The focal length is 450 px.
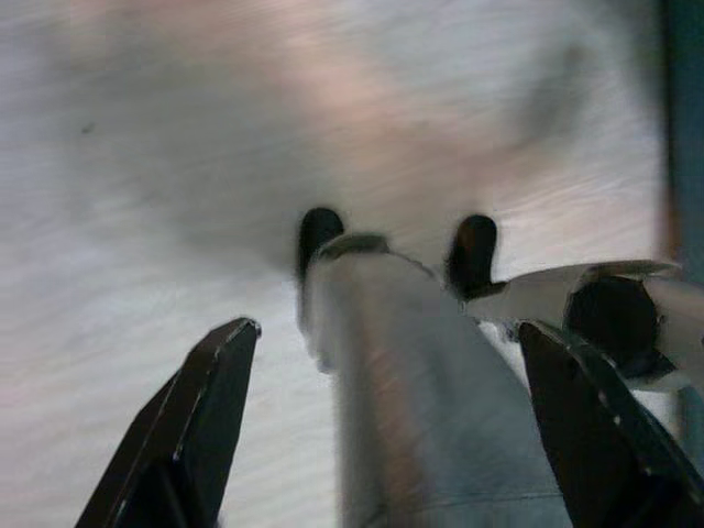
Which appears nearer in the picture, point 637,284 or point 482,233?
point 637,284

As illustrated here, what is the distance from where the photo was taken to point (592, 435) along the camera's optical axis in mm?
78

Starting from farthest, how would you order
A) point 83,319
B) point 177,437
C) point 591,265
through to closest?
point 83,319 > point 591,265 > point 177,437

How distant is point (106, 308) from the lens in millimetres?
611

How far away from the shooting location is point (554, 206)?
0.708 meters

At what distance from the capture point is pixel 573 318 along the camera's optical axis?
1.303 feet

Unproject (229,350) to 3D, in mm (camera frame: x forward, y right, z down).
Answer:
(90, -25, 18)

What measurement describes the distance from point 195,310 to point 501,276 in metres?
0.466

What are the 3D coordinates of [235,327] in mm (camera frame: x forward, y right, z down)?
(100, -26, 15)

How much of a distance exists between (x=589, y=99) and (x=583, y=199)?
15.5 centimetres

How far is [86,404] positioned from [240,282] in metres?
0.278

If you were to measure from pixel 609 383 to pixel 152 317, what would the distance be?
638mm

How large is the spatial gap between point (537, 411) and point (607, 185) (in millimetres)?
737

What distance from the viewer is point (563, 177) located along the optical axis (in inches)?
27.63

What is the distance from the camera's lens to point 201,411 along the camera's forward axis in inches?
2.92

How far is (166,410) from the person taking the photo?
2.89 inches

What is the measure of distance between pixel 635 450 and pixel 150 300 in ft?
2.104

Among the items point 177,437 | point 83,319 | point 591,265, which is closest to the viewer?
point 177,437

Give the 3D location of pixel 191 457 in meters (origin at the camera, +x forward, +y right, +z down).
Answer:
(0.070, -0.026, 0.031)

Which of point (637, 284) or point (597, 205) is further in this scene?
point (597, 205)

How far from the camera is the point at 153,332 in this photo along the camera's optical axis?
62.9cm

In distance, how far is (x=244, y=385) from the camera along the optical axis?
0.341ft

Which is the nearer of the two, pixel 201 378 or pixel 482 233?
pixel 201 378
